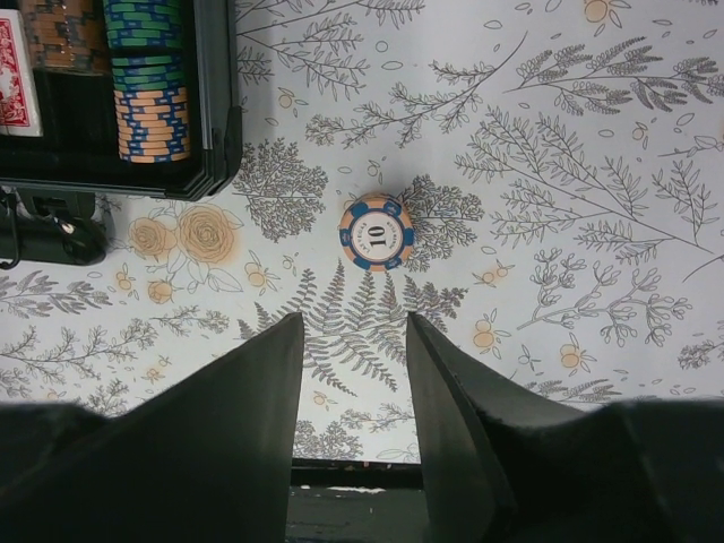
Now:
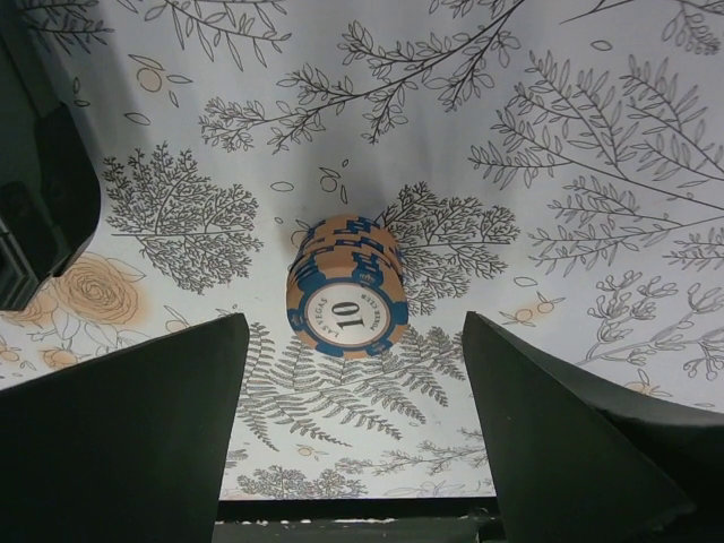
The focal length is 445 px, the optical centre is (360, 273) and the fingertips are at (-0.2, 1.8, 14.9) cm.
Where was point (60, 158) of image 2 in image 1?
[233, 130]
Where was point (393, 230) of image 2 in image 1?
[407, 205]
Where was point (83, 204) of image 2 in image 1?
[235, 157]
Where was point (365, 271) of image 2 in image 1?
[391, 205]
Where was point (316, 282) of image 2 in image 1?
[361, 210]
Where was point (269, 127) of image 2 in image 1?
[344, 133]
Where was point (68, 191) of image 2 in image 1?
[232, 147]
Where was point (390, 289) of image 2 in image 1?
[405, 220]
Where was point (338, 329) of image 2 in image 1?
[370, 247]
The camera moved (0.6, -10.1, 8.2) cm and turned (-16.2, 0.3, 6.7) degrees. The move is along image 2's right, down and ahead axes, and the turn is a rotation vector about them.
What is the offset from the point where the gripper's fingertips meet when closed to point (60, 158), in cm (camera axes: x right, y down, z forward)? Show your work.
Same point in image 1: (233, 130)
Lens distortion: small
With the camera's turn undone = (233, 130) rotated by (16.2, -0.3, -6.7) degrees = (186, -8)
Parallax in y = -8 - 158 = -166 px
Pixels from centre = -8 - 273 = -281 px
Depth = (focal length * move down - pixels from centre * move ahead) / parallax = (445 * (-10.1) - (-281) * 8.2) / (-166) = (-4494.5 - (-2304.2)) / (-166) = -2190.3 / (-166) = 13.2 cm
Right of the camera = (x - centre x) * depth / focal length = (60 - 360) * 13.2 / 445 = -8.9 cm
Down from the camera = (y - centre y) * depth / focal length = (158 - 273) * 13.2 / 445 = -3.4 cm
From the fingertips = (right, down, depth) - fingertips = (-8.9, -3.4, 13.2) - (-0.2, 1.8, 14.9) = (-8.7, -5.2, -1.7) cm
Would closing now pinch that exact spot? no
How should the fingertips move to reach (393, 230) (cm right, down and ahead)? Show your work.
Same point in image 1: (407, 205)
Lens distortion: small
With the camera's turn undone = (407, 205) rotated by (16.2, -0.3, -6.7) degrees = (392, 61)
Parallax in y = 61 - 230 = -169 px
Pixels from centre = 61 - 273 = -212 px
Depth = (focal length * move down - pixels from centre * move ahead) / parallax = (445 * (-10.1) - (-212) * 8.2) / (-169) = (-4494.5 - (-1738.4)) / (-169) = -2756.1 / (-169) = 16.3 cm
Right of the camera = (x - centre x) * depth / focal length = (393 - 360) * 16.3 / 445 = 1.2 cm
Down from the camera = (y - centre y) * depth / focal length = (230 - 273) * 16.3 / 445 = -1.6 cm
From the fingertips = (right, down, depth) - fingertips = (1.2, -1.6, 16.3) - (-0.2, 1.8, 14.9) = (1.4, -3.4, 1.4) cm
Would closing now pinch that exact spot? no
